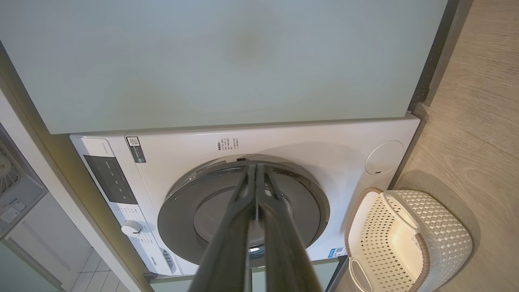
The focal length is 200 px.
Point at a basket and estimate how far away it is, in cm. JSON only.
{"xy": [442, 230], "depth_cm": 38.4}
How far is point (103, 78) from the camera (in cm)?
34.2
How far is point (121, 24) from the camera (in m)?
0.308
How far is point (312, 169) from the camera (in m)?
0.520
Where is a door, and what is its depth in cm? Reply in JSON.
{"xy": [308, 207], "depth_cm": 54.5}
